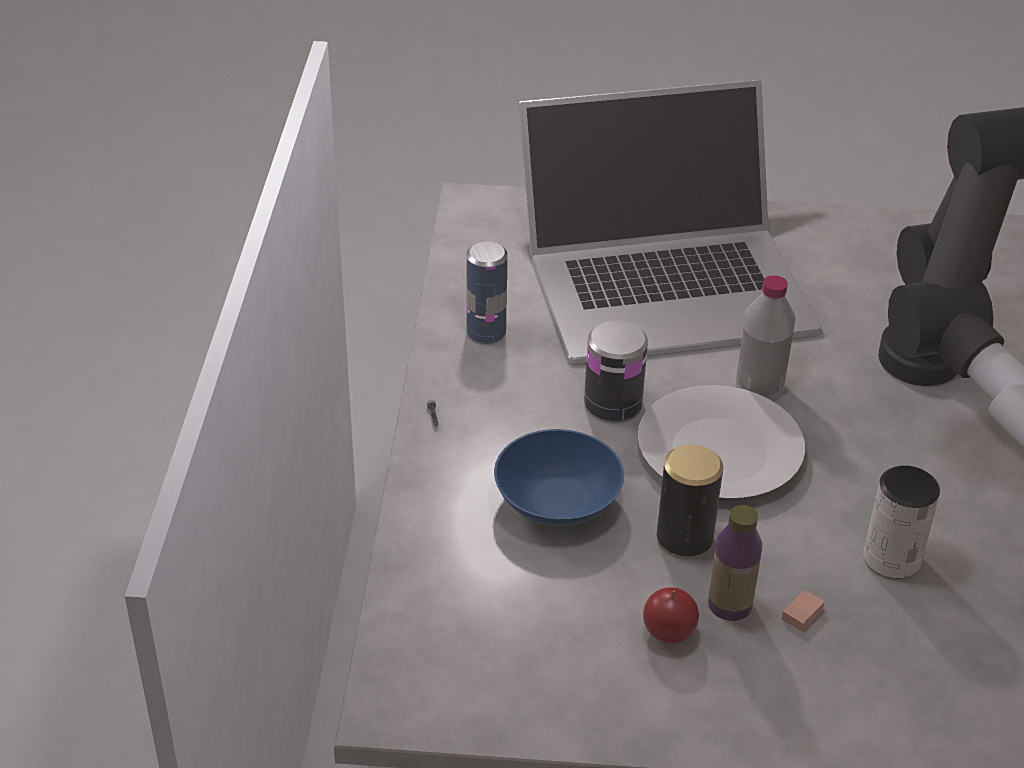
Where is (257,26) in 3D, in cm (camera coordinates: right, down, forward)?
(-66.6, -93.5, 426.6)

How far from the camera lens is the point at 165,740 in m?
1.662

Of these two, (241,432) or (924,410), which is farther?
(924,410)

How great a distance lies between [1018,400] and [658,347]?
0.556m

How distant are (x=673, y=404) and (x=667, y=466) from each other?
9.83 inches

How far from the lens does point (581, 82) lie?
407.8 cm

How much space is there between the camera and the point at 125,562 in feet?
9.230

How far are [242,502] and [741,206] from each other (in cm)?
86.0

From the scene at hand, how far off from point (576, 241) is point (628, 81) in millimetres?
1878

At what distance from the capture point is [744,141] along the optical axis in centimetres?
231.9

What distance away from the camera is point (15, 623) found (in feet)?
8.873

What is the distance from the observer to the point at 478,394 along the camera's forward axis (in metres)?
2.085

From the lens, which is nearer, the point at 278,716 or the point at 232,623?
the point at 232,623

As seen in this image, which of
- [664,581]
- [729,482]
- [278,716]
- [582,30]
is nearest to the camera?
[664,581]

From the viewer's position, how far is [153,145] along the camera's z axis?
382.2 cm

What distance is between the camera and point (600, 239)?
2309 mm

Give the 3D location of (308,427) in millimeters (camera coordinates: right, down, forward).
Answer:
(-295, 63, 2366)
